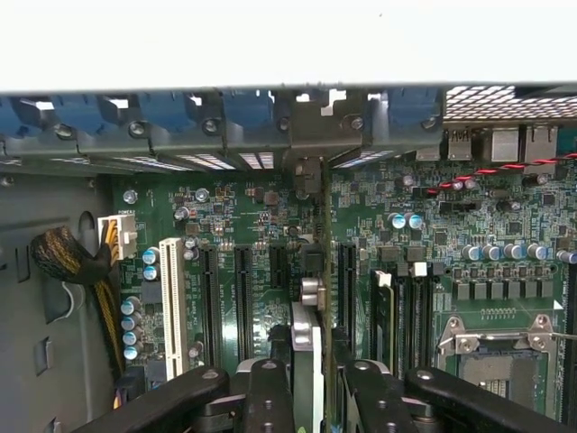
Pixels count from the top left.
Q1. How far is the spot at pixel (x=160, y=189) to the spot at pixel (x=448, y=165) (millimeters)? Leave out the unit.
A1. 169

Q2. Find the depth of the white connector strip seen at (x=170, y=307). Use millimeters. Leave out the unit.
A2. 201

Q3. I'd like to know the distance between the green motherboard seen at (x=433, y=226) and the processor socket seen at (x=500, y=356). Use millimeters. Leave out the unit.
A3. 93

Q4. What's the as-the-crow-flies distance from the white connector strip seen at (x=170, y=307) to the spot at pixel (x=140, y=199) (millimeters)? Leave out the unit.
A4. 65

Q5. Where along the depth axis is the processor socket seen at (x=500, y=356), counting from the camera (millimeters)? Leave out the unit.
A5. 219

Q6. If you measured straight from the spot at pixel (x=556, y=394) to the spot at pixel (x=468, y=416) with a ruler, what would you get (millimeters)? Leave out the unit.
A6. 196

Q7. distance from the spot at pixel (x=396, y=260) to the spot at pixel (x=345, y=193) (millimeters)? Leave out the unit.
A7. 49

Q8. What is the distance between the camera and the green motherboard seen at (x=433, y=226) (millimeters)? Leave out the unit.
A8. 213

